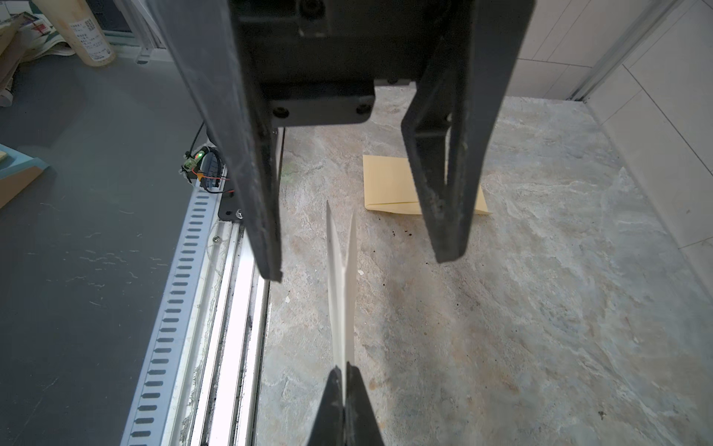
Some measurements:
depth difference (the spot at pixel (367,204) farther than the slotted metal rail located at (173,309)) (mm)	98
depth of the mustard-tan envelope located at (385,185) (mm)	442
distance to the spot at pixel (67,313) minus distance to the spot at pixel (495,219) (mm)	-128
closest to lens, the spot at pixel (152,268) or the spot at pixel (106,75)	spot at pixel (152,268)
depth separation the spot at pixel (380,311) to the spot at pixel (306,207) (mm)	60
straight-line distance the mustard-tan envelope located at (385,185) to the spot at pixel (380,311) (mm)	206
